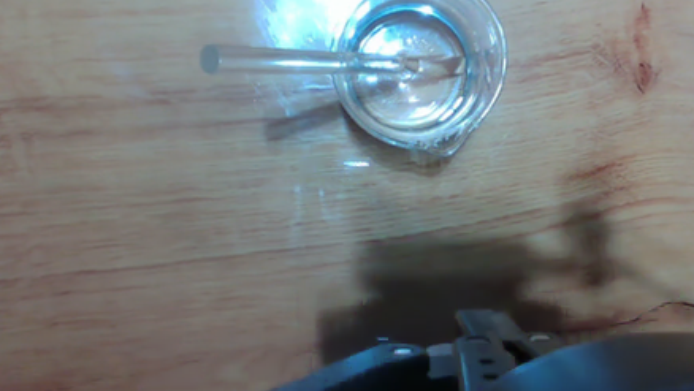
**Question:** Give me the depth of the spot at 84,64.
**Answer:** 421 mm

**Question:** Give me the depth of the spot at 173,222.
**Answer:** 431 mm

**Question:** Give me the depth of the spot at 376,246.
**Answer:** 430 mm

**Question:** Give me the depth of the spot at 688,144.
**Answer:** 419 mm

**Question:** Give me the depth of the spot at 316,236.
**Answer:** 430 mm

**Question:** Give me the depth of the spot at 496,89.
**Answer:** 408 mm

